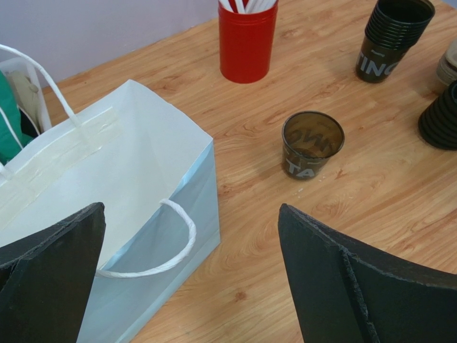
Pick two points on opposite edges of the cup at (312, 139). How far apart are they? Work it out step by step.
Real size ≈ 10.2 cm
Edges: (312, 111), (314, 176)
Size in the image = sqrt((314 - 312)^2 + (176 - 111)^2) = 65 px
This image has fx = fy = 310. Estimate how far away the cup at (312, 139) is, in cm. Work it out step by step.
Depth = focal length * real size / size in the image = 310 * 10.2 / 65 = 48.6 cm
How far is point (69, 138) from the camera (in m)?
0.29
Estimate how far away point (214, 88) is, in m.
0.65
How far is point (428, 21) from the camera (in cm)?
48.8
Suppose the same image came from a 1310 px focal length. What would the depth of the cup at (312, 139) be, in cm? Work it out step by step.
Depth = focal length * real size / size in the image = 1310 * 10.2 / 65 = 205.6 cm
